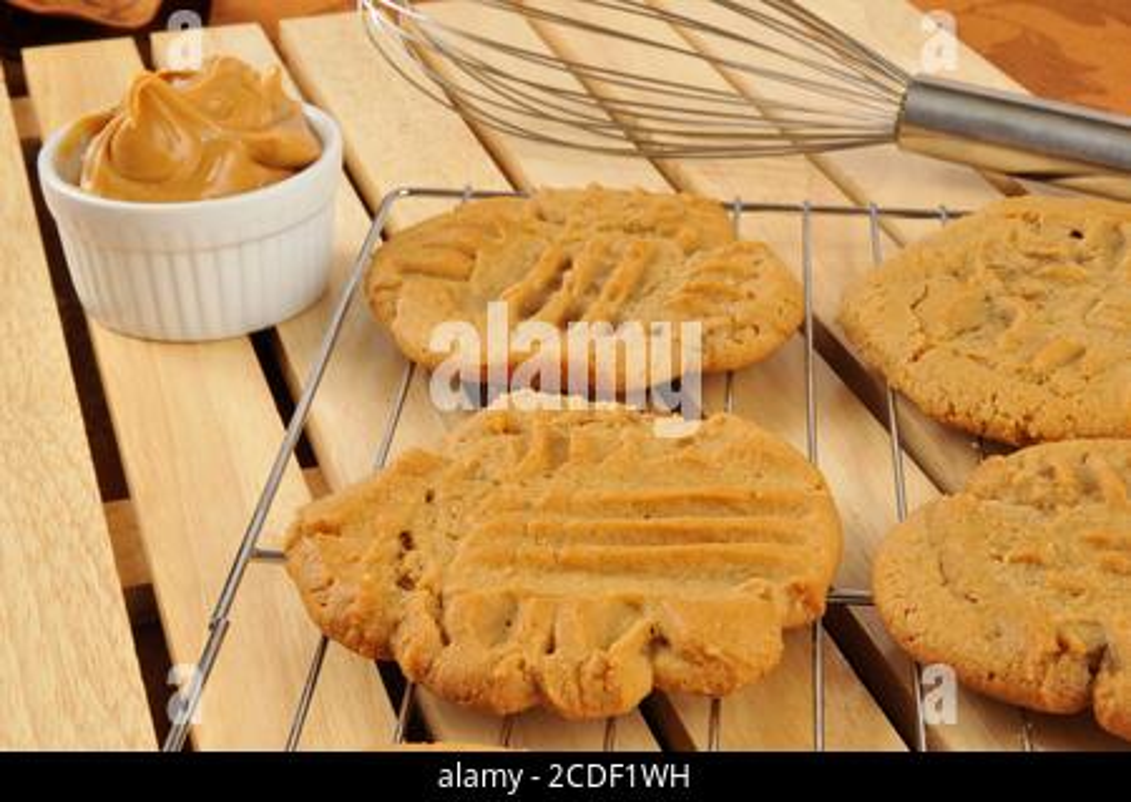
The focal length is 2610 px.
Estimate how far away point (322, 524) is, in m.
0.56
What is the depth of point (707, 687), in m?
0.53
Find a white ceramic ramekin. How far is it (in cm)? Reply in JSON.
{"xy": [197, 250], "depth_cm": 65.2}
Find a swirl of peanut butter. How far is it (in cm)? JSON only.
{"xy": [199, 137], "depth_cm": 64.3}
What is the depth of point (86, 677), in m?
0.56
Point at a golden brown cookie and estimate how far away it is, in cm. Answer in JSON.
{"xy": [574, 559], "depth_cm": 54.8}
